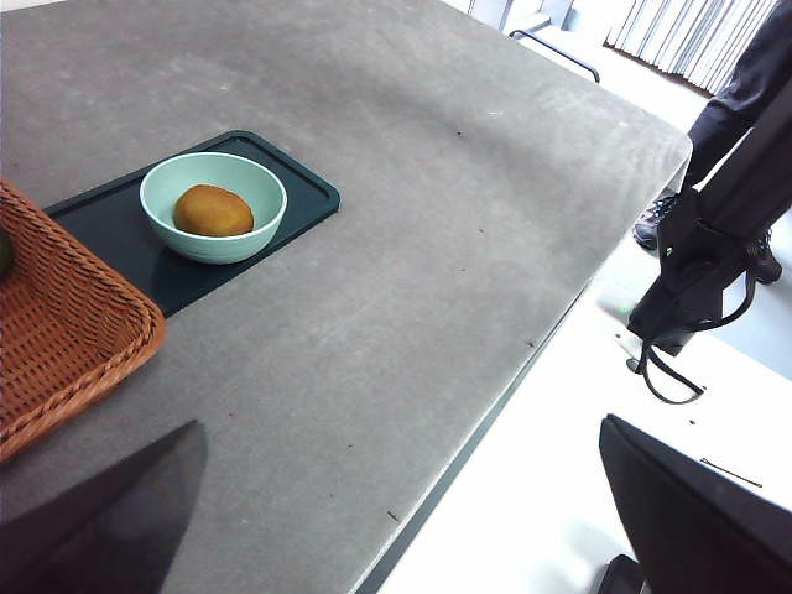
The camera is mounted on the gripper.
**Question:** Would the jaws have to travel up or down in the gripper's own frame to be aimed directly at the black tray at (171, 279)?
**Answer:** Down.

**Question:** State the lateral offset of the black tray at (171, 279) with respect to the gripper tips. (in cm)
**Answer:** 20.6 centimetres to the left.

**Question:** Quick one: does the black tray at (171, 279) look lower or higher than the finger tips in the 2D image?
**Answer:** Higher.

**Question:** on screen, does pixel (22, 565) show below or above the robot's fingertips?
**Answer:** Below.

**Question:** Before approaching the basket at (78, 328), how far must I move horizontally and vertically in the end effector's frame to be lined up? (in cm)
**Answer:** 24.6 centimetres to the left, 9.9 centimetres down.

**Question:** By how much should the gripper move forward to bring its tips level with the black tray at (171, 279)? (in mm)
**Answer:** 364 millimetres.

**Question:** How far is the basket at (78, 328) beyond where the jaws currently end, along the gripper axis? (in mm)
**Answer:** 283 millimetres.

